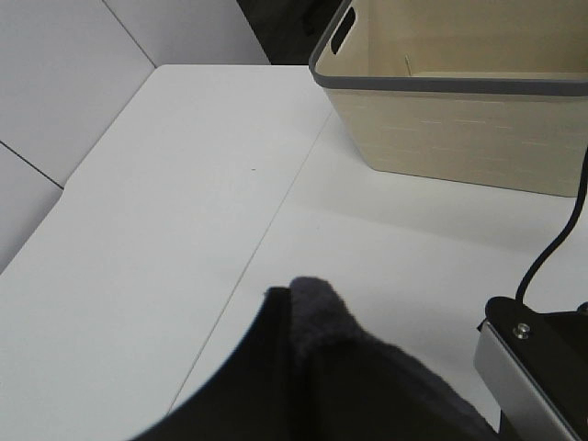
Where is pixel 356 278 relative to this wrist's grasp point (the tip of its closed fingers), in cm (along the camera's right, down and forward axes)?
(8.8, 7.7, 50.7)

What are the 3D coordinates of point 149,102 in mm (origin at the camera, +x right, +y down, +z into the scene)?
(-361, -248, 1151)

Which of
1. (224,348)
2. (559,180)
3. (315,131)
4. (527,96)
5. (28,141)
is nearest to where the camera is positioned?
(527,96)

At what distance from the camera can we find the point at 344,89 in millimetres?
569

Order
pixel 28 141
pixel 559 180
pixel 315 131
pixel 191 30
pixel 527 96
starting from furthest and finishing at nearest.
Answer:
pixel 191 30 > pixel 28 141 > pixel 315 131 > pixel 559 180 > pixel 527 96

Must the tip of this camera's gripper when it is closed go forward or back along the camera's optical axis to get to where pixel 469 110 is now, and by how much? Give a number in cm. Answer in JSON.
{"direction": "forward", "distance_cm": 38.7}

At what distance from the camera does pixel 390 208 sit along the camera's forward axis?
2.199 ft

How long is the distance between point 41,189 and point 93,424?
59.1 cm

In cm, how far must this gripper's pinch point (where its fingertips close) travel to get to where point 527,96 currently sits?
43.0

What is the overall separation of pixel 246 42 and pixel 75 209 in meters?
0.880

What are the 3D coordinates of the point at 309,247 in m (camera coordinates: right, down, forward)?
(0.026, 0.072, 0.689)

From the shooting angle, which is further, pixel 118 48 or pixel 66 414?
pixel 118 48

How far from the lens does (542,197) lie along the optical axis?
0.585 meters

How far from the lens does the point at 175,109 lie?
1.077 meters

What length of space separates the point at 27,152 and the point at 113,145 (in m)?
0.180

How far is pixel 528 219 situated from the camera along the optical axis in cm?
57.6

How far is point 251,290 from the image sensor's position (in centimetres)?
68.8

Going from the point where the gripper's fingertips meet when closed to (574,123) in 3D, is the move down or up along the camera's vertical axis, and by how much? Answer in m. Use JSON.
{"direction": "up", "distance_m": 0.109}

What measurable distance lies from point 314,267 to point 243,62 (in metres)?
1.115

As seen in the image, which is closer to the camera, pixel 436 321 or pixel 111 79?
pixel 436 321

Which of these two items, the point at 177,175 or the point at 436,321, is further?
the point at 177,175

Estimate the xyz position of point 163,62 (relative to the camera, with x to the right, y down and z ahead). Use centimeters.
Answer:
(-36.4, -39.1, 128.5)

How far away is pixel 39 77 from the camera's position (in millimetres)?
1011

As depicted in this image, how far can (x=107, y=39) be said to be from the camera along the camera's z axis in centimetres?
113.5

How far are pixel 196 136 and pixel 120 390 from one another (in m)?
0.520

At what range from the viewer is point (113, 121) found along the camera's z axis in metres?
1.171

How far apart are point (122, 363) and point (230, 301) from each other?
19.6 centimetres
